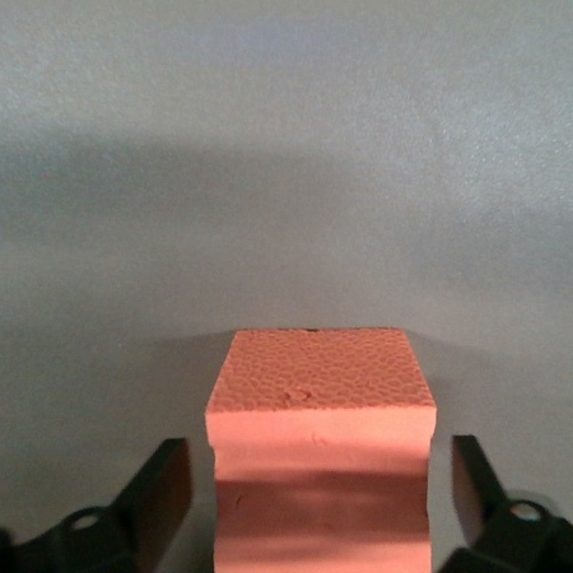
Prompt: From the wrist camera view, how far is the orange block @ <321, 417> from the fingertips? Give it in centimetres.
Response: 4.8 cm

